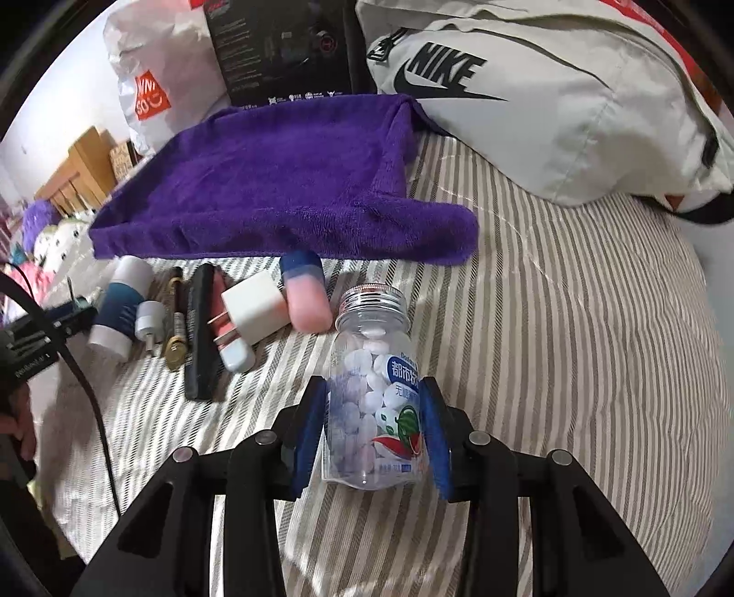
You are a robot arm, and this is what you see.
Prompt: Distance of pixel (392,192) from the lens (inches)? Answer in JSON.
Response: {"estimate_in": 5.5}

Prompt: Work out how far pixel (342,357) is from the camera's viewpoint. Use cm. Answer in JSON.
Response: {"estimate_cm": 10.2}

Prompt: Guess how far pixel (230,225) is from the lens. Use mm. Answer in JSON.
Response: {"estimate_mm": 147}

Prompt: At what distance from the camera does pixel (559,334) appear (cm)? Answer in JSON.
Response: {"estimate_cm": 13.3}

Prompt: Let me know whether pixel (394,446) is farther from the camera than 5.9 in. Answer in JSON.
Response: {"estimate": false}

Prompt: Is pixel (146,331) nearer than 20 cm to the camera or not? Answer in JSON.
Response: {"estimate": true}

